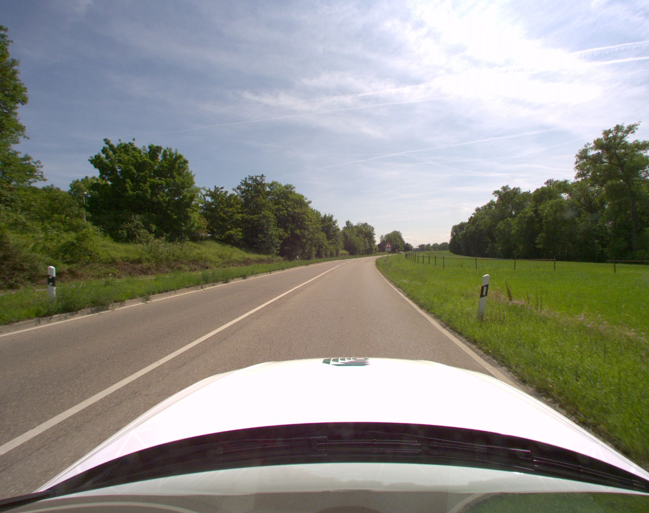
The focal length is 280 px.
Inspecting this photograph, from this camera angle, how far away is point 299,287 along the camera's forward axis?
12.1m

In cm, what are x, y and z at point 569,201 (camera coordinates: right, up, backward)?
(6910, 1521, -7527)

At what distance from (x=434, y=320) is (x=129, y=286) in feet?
30.8

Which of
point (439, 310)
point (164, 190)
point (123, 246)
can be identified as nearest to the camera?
point (439, 310)

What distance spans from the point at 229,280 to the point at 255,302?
6682 mm

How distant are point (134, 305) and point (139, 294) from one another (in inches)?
39.2

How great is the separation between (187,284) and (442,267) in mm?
22752

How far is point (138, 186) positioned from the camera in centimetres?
2369

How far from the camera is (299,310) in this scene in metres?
7.34

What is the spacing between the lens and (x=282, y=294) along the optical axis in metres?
10.1

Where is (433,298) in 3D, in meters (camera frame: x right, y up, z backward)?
(2.94, -1.12, -7.46)

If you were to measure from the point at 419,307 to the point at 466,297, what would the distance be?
139 cm

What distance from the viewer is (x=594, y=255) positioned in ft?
231

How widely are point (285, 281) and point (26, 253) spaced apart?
9.86 metres

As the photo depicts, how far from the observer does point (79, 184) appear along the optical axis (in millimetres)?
44692

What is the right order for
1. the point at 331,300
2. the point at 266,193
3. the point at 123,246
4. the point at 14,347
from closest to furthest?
the point at 14,347
the point at 331,300
the point at 123,246
the point at 266,193

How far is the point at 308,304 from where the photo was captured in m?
8.12

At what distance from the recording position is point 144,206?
23.3 meters

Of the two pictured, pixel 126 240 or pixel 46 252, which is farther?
pixel 126 240

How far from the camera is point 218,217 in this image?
3547 cm

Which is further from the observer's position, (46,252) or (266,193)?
(266,193)

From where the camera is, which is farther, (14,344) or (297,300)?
(297,300)

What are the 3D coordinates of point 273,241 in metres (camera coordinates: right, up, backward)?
(-6.54, 1.97, -37.21)
